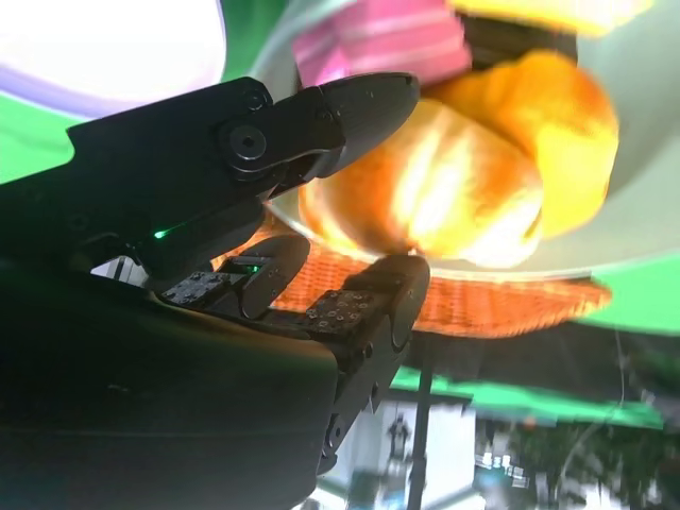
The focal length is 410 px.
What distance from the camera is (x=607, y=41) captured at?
19.0cm

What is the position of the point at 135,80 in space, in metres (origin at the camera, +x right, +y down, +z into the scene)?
(-0.129, -0.107, 0.252)

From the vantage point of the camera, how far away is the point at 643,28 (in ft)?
0.599

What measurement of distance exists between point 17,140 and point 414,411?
4.444 feet

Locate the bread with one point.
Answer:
(457, 192)

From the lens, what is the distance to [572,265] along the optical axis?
220 millimetres

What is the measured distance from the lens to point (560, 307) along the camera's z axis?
32.4 cm

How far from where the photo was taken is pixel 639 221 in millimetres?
201

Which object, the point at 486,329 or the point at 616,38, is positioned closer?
the point at 616,38

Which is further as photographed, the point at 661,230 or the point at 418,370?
the point at 418,370

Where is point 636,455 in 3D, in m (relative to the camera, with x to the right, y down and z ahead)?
(2.223, 1.536, 3.117)

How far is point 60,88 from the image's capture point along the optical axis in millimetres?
264

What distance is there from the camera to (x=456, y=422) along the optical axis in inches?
68.41

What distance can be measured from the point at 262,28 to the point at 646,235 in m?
0.218

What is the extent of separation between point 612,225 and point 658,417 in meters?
0.927

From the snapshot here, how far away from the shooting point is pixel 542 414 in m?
1.350

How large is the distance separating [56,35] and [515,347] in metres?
0.871

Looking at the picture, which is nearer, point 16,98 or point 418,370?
point 16,98
